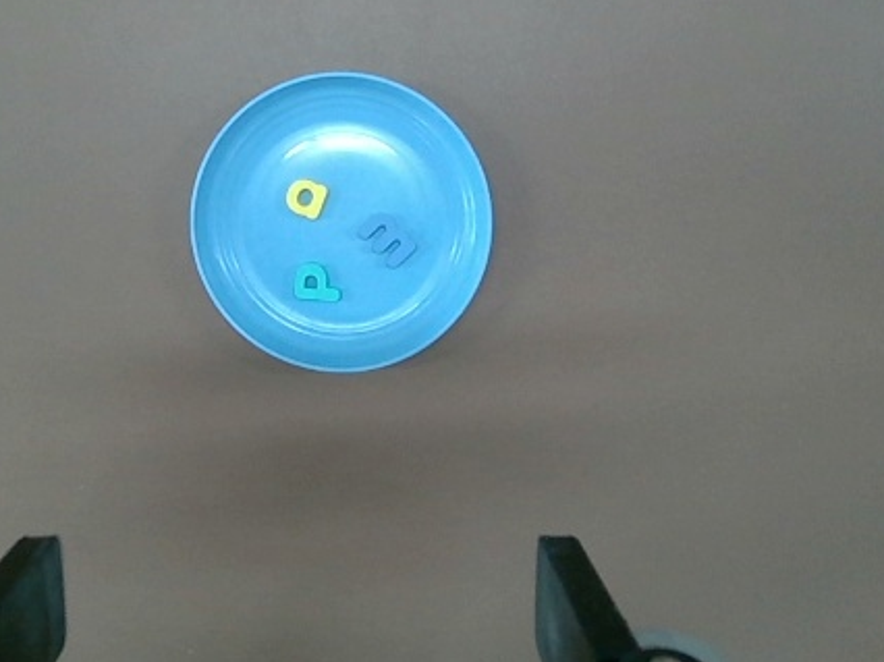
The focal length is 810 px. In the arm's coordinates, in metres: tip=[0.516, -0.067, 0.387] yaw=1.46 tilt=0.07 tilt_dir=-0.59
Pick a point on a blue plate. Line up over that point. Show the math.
Blue plate: pixel (339, 208)
Where the gripper would land: (355, 257)
Error right in the image ≈ -0.010 m
Error up in the image ≈ 0.033 m
Image right, in the arm's axes = (cos(yaw), sin(yaw)) = (cos(1.46), sin(1.46)) = (0.111, 0.994)
Image up, in the arm's axes = (-sin(yaw), cos(yaw)) = (-0.994, 0.111)
Move = error right × image right + error up × image up = -0.010 × (0.111, 0.994) + 0.033 × (-0.994, 0.111) = (-0.034, -0.006) m
Target = tip + move = (0.516, -0.067) + (-0.034, -0.006) = (0.482, -0.073) m
Distance to move = √((-0.034)² + (-0.006)²) = 0.035 m
Lined up before the move (within 0.02 m)? 0.035 ≥ 0.02, so no
